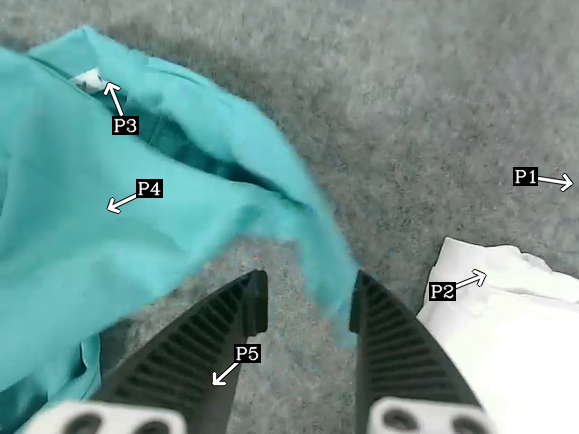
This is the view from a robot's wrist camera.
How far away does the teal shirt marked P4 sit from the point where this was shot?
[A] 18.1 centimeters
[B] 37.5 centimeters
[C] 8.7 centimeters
[A]
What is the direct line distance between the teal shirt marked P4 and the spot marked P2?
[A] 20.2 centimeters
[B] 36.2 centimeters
[A]
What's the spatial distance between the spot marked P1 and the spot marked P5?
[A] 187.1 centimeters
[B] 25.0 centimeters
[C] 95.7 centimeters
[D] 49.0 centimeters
[B]
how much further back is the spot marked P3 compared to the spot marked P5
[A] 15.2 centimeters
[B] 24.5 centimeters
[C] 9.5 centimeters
[C]
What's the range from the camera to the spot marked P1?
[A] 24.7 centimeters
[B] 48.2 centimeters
[A]
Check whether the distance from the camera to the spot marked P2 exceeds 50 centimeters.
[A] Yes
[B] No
[B]
